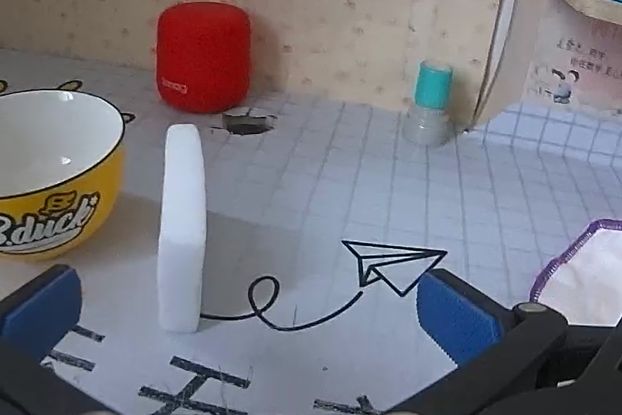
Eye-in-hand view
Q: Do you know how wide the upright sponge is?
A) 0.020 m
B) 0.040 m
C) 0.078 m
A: A
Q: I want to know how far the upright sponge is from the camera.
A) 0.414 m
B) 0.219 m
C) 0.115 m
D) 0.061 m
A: B
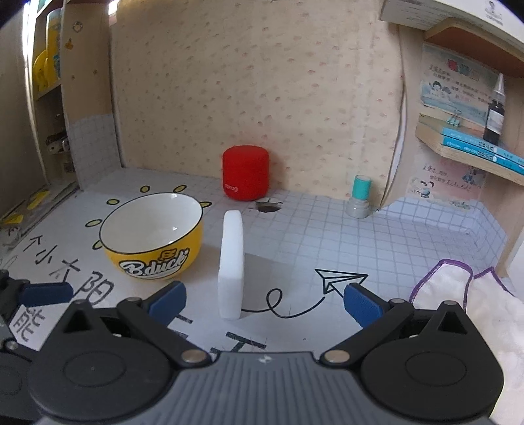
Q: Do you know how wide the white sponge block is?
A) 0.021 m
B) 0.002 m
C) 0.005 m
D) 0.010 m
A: A
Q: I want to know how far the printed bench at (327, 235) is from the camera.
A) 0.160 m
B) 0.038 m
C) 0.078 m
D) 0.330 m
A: D
